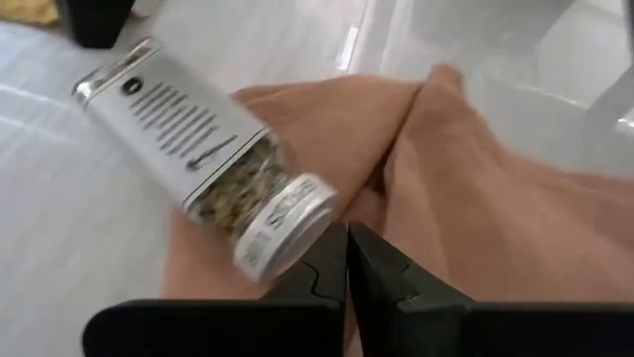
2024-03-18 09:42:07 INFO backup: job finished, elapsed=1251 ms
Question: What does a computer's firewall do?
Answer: It filters network traffic to block unwanted connections.

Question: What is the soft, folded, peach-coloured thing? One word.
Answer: Cloth

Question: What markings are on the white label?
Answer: dark lines of print

Question: Given 6 cm, is the white-lidded spice jar located at column 189, row 140 nearer the camera than that?
Answer: no

Question: Any idea how far pixel column 392, row 300 is from pixel column 212, row 68?
Answer: Estimated: 17.2 cm.

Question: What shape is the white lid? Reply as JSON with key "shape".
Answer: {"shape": "round"}

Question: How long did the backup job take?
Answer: 1251 ms

Question: how far away is the pink cloth located at column 466, row 209 from the camera in this shot
Answer: It's 14.8 cm away.

